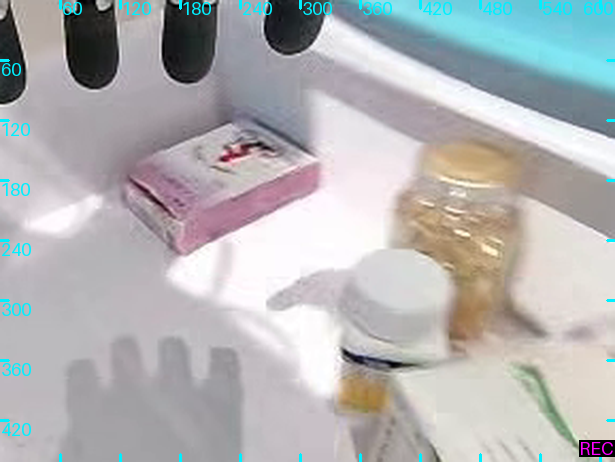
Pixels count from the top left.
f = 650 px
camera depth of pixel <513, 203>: 307mm
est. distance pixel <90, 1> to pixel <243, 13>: 274mm
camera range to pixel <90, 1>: 122mm
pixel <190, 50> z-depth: 138mm
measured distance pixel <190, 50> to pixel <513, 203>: 202mm
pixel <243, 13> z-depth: 384mm
